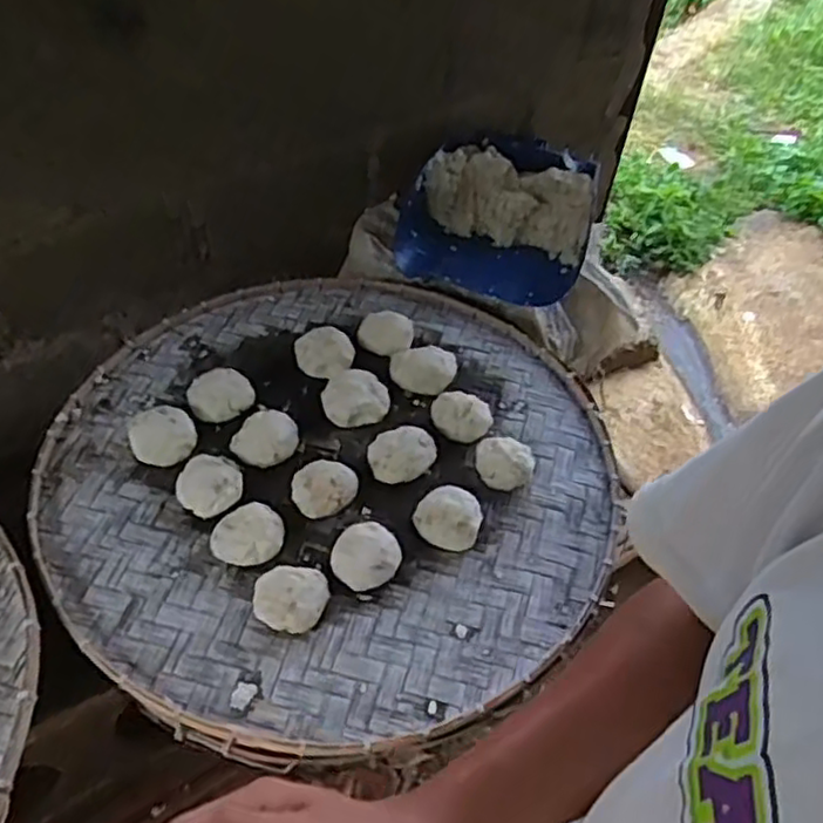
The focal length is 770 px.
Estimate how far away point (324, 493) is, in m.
0.92
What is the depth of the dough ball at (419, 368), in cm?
108.8
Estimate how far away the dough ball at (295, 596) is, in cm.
84.4
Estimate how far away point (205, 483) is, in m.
0.93
